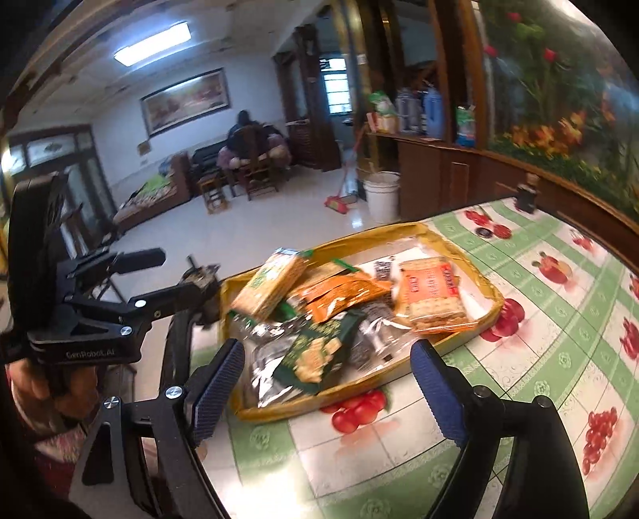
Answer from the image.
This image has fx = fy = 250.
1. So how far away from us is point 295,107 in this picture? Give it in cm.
385
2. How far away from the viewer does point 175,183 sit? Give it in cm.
360
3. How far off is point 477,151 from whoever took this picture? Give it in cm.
108
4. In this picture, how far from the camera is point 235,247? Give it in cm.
211
